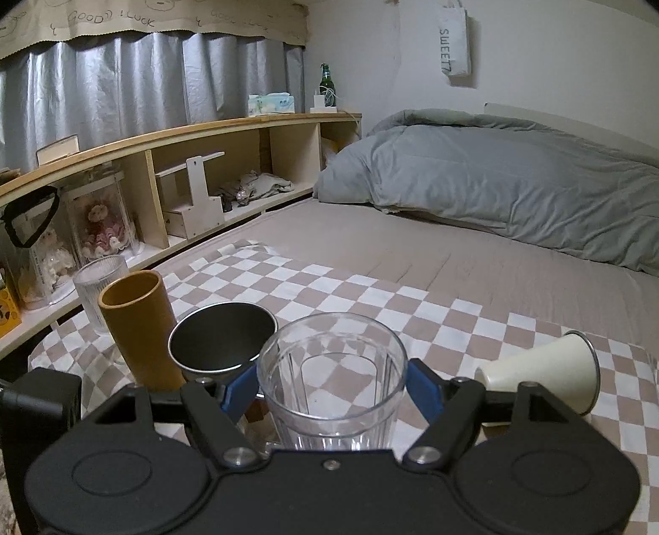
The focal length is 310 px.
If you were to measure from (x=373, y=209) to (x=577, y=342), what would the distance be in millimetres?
880

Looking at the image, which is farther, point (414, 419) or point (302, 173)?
point (302, 173)

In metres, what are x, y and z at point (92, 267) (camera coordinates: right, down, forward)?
(-0.293, -0.005, 0.308)

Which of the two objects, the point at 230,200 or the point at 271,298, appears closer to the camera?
the point at 271,298

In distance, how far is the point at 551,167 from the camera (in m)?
0.784

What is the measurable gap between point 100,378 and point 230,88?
1.194 m

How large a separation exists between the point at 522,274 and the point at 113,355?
0.802 m

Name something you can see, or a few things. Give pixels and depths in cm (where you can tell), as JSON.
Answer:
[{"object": "tan tumbler", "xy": [138, 328], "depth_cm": 24.0}, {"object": "ribbed glass", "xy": [97, 287]}, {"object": "cream cup", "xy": [543, 370], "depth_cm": 20.5}]

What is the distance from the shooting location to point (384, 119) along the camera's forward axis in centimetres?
120.5

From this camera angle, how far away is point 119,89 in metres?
0.716

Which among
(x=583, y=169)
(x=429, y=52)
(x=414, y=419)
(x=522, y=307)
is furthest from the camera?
(x=429, y=52)

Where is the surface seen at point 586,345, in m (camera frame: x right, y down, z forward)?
(0.222, 0.063, 0.199)

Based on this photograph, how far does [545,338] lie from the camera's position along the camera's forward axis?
0.317 meters

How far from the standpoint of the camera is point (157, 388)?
0.272 metres

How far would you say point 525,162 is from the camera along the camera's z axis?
82.7cm

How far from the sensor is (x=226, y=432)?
64 mm

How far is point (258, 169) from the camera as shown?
1.263m

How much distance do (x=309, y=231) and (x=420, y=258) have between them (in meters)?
0.309
